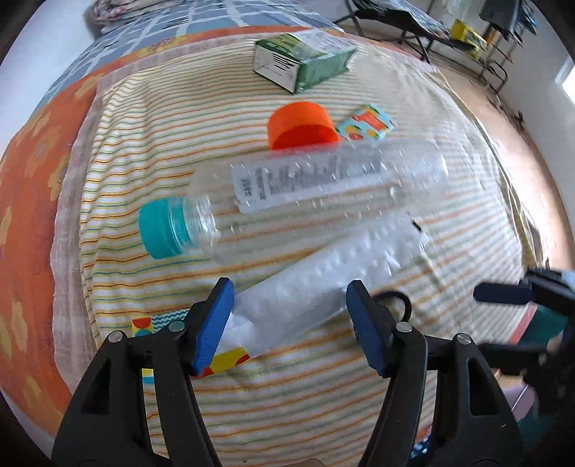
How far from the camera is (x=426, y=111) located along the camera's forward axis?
0.722ft

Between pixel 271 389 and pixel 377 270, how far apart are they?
0.097 metres

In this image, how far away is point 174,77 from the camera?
0.186m

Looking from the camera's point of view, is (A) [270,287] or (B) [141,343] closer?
(B) [141,343]

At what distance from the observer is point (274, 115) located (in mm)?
126

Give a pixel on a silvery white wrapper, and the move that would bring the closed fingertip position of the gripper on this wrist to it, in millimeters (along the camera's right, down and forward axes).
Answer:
(323, 283), offset (19, -4, -14)

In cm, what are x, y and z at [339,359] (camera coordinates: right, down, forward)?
(3.1, 8.0, 11.3)

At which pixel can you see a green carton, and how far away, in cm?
(302, 64), 15.4 cm

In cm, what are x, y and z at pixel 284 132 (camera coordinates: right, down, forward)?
(-0.2, -5.4, 12.0)

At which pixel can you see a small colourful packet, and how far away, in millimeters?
(365, 121), 176 millimeters

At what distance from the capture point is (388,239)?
0.133 meters

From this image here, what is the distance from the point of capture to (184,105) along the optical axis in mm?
170

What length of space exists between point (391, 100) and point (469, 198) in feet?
0.474

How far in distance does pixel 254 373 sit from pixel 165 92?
260 mm

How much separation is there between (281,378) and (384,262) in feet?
0.309

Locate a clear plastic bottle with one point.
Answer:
[316, 194]

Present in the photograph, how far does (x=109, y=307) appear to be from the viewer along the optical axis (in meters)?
0.100

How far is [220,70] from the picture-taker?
194mm

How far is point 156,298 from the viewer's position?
112mm

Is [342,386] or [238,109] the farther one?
[238,109]

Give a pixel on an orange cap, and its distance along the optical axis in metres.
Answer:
[300,124], 0.117 metres
